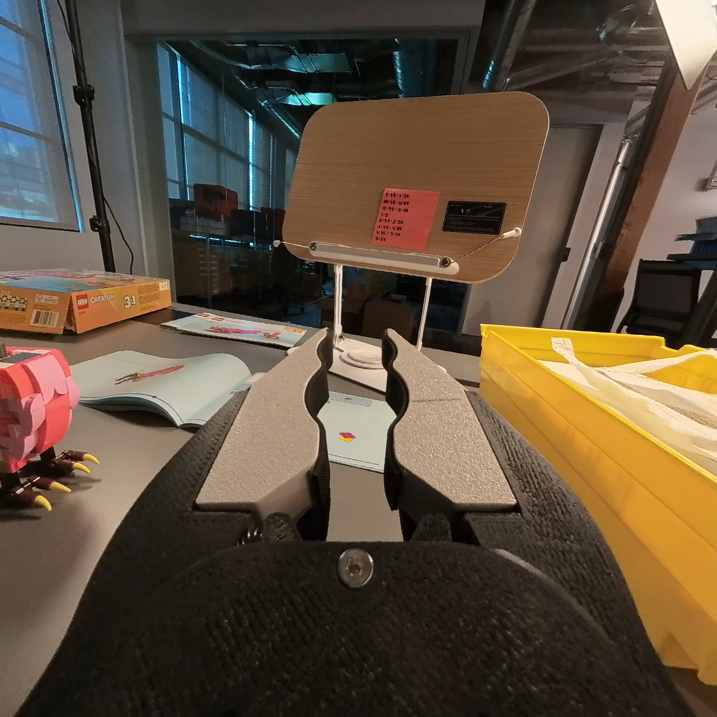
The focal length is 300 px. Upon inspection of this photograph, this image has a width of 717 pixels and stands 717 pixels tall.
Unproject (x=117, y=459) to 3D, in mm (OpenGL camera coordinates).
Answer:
(-177, -74, -221)

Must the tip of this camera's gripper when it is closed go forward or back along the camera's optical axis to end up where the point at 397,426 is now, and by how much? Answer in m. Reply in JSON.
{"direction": "back", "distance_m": 0.071}

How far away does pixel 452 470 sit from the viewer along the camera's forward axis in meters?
0.07

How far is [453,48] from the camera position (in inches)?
113.07

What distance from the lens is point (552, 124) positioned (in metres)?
3.16

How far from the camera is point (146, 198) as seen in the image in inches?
118.66

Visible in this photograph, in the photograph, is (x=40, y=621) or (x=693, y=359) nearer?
(x=40, y=621)

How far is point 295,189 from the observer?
0.47m

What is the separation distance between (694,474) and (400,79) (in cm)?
465.8

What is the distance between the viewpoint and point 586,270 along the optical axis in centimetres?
341.6

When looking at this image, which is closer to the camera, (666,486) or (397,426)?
(397,426)

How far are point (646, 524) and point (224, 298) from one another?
4401 mm

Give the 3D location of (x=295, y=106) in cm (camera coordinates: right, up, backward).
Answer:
(-90.2, 363.9, -434.0)

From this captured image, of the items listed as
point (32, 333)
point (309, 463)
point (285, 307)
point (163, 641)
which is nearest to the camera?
point (163, 641)

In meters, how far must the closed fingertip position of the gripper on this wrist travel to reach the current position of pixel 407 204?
0.33

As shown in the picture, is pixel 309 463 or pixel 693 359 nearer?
pixel 309 463

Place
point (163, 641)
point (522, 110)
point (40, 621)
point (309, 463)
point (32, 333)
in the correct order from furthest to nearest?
point (32, 333) → point (522, 110) → point (40, 621) → point (309, 463) → point (163, 641)

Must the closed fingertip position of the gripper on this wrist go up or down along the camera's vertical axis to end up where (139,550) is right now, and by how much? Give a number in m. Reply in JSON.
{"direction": "down", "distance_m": 0.049}

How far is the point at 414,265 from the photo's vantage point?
1.270 ft

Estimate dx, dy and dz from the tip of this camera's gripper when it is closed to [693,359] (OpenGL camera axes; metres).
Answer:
(0.336, -0.014, -0.148)

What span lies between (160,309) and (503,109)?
68.9 centimetres

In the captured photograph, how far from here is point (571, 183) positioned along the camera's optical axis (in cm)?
331.3

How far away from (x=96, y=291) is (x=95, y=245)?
11.306 ft

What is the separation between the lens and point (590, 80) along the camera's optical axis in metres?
2.93

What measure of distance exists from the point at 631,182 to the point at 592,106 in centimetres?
154.7

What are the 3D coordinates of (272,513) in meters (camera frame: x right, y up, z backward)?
(-0.018, -0.033, -0.064)

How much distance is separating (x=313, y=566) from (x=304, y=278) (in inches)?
177.80
